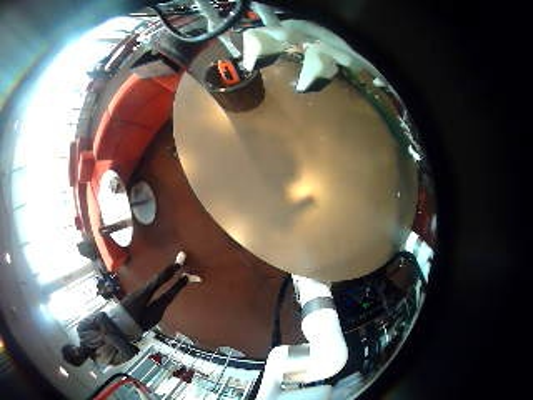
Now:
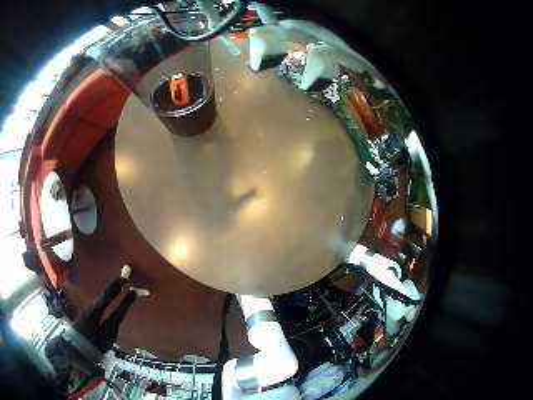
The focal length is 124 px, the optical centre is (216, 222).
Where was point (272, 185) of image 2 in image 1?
[331, 153]
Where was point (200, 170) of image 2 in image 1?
[259, 142]
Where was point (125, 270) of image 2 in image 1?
[180, 257]
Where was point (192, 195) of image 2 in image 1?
[253, 166]
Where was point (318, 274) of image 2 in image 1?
[378, 261]
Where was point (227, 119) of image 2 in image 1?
[275, 94]
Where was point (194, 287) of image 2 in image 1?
[244, 277]
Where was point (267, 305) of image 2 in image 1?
[324, 292]
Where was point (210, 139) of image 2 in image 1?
[263, 113]
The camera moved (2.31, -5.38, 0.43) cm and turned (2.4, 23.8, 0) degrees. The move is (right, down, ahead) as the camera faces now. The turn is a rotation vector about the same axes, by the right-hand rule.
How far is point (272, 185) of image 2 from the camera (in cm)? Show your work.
Match in image 1: (331, 153)
Lens distortion: too large to triangulate
Depth by eye ≈ 26.0 cm
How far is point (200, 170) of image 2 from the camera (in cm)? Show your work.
Match in image 1: (259, 142)
Lens distortion: too large to triangulate
Depth by eye ≈ 25.4 cm
